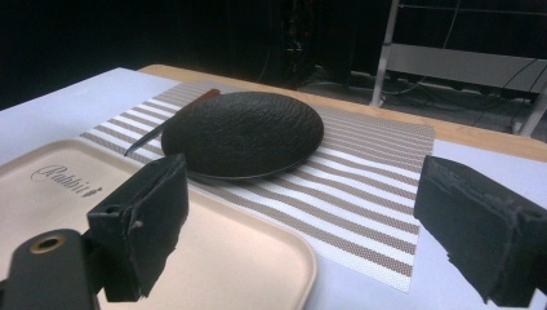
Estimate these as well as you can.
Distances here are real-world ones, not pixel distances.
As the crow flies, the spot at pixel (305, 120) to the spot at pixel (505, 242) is 334 mm.
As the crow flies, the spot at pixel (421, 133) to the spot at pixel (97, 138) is 457 mm.
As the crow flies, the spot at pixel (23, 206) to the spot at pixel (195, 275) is 213 mm.
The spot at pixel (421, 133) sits 390 mm from the camera.
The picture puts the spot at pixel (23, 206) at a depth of 291 mm.
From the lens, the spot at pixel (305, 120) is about 385 mm away.
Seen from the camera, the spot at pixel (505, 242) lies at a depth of 58 mm.
